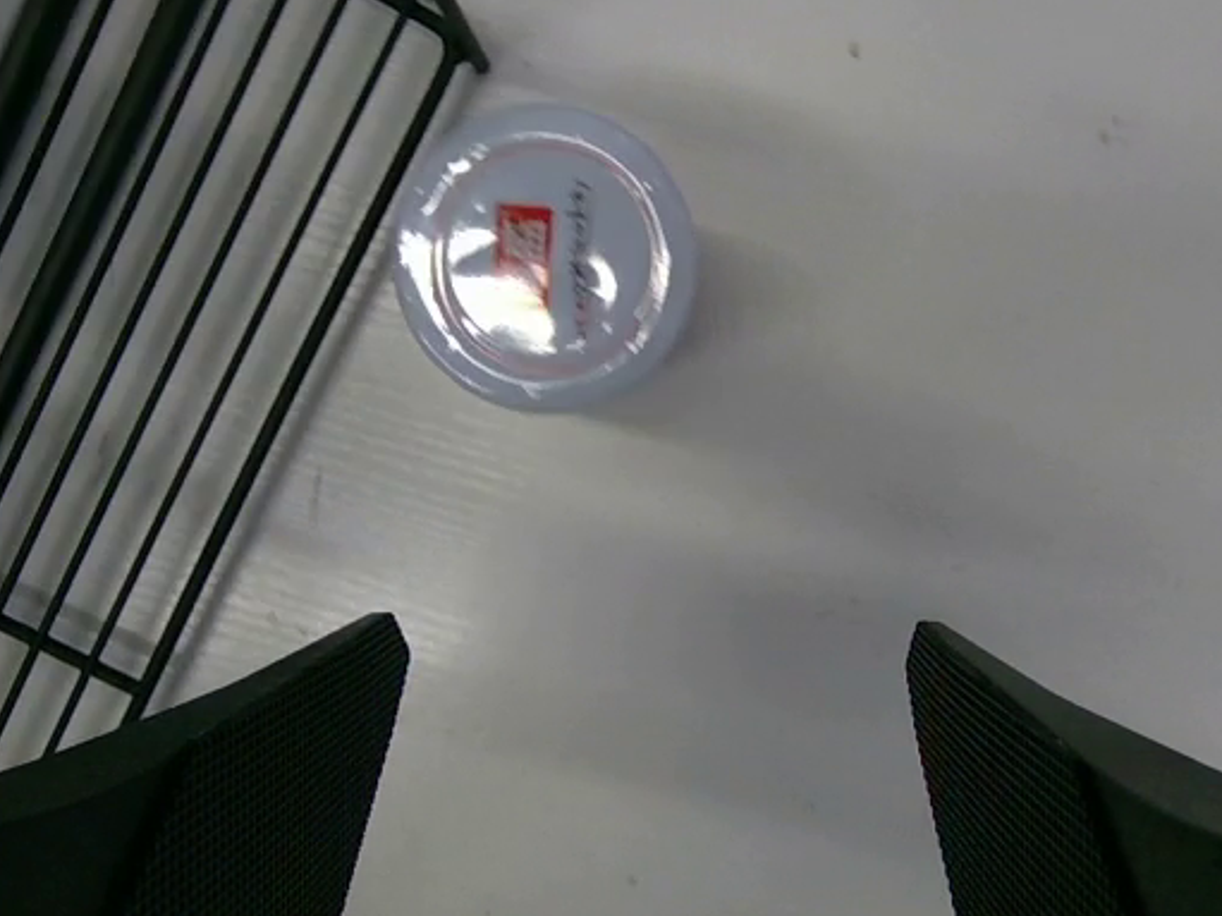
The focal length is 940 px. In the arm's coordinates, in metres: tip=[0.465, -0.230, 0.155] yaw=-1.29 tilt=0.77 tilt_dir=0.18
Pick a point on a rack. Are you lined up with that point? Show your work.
Rack: at (199, 123)
Where the gripper would land, going straight down: (629, 525)
Error right in the picture: about -0.122 m
Error up in the picture: about 0.115 m
Picture right, in the arm's axes = (cos(yaw), sin(yaw)) = (cos(-1.29), sin(-1.29)) = (0.277, -0.961)
Picture up, in the arm's axes = (-sin(yaw), cos(yaw)) = (0.961, 0.277)
Move = error right * picture right + error up * picture up = -0.122 * (0.277, -0.961) + 0.115 * (0.961, 0.277) = (0.077, 0.149) m
New position = tip + move = (0.465, -0.230) + (0.077, 0.149) = (0.542, -0.081) m
Length of the move = sqrt(0.077^2 + 0.149^2) = 0.168 m
Lined up (within 0.02 m)? 0.168 >= 0.02, so no
